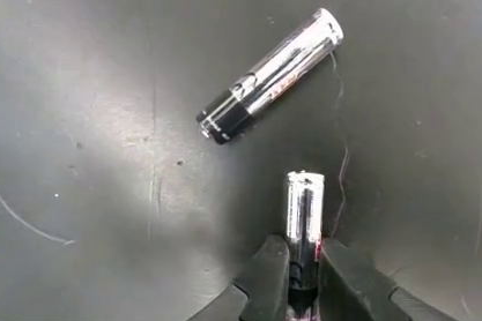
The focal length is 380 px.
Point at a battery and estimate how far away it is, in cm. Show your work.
Pixel: (309, 44)
Endpoints: (205, 136), (336, 21)
Apparent size = √((336 - 205)² + (136 - 21)²) = 174 px
Physical size ≈ 4.6 cm
Distance from the camera = focal length × physical size / apparent size = 380 × 4.6 / 174 = 10.0 cm
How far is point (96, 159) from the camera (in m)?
0.106
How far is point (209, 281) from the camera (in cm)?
11.3
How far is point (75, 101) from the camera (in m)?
0.104
